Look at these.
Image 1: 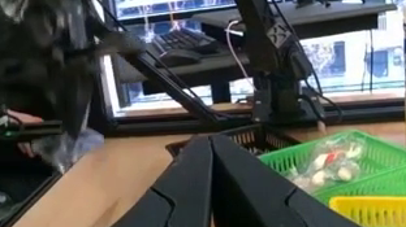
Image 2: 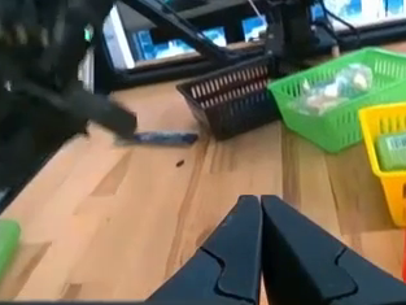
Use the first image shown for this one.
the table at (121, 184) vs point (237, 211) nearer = point (237, 211)
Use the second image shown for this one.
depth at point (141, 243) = 384 millimeters
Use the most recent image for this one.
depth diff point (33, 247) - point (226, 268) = 349 millimeters
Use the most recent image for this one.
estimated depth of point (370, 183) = 377 millimeters
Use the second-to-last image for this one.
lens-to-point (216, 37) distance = 1302 millimeters
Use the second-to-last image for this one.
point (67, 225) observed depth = 534 millimeters
